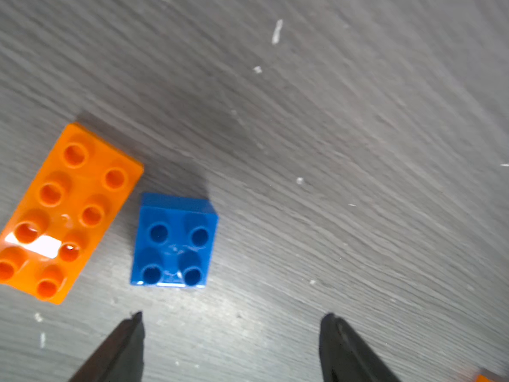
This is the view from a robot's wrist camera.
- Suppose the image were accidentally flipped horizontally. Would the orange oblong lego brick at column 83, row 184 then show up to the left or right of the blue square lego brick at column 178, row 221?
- Right
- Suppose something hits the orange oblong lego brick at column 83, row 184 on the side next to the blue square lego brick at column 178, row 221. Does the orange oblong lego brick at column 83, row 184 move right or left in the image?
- Left
